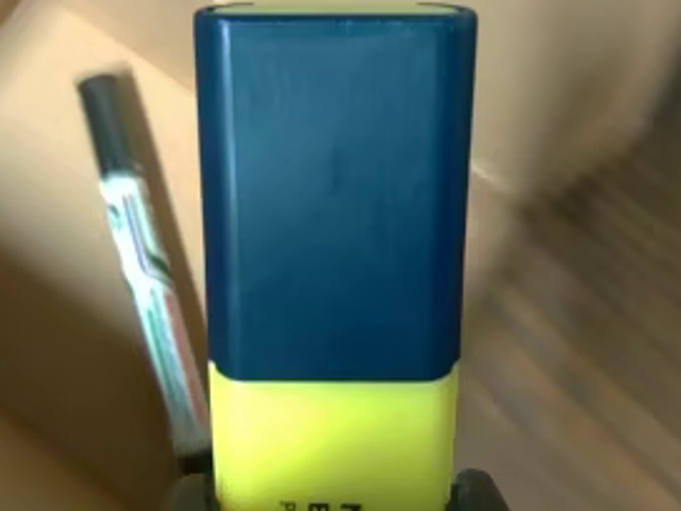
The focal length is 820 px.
Compute the depth of the spot at (x=446, y=164) in camera coordinates.
1: 21.6 cm
2: 12.3 cm
3: 38.0 cm
4: 7.0 cm
4
Compute the depth of the spot at (x=649, y=311) in camera coordinates.
1: 19.3 cm
2: 28.0 cm
2
Compute the depth of the spot at (x=324, y=101) in camera coordinates.
1: 16.7 cm
2: 10.6 cm
3: 6.8 cm
3
